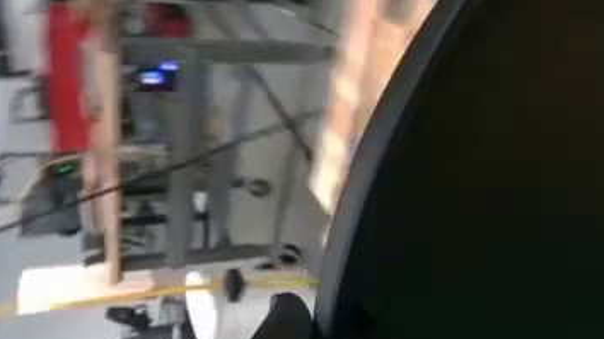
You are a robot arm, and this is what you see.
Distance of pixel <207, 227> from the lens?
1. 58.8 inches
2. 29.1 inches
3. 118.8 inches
3
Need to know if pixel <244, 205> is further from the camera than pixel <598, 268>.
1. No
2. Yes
2
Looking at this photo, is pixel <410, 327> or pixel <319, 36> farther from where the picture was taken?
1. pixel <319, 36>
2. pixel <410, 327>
1
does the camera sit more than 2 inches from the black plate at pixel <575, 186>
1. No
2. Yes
2
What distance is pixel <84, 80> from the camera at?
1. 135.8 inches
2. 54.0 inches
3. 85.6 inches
3
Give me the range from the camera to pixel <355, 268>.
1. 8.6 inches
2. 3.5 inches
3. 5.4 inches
2
